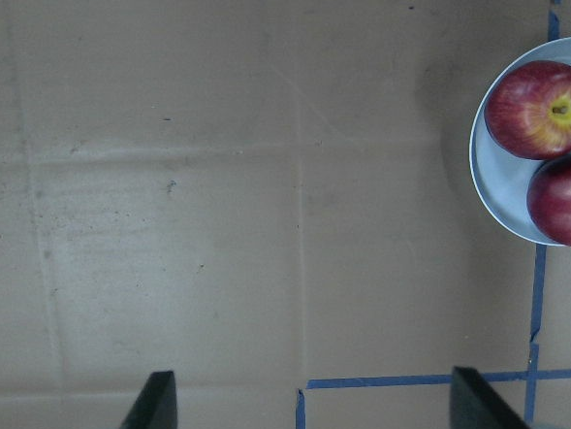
teleop check: sideways distance from claw to the apple near (534, 111)? Answer in a sentence.
=> The left/right displacement of the apple near (534, 111) relative to the tool tip is 18.5 cm to the right.
How far must you still advance to be level with the apple near (534, 111)? Answer in a sentence.
=> The fingertips would draw level with the apple near (534, 111) after a forward move of 19.5 cm.
Up or down, in the image from the gripper's camera, to point the fingers at the apple near (534, 111)? Answer in a sentence.
=> To line up on the apple near (534, 111), the camera view shows the gripper should go up.
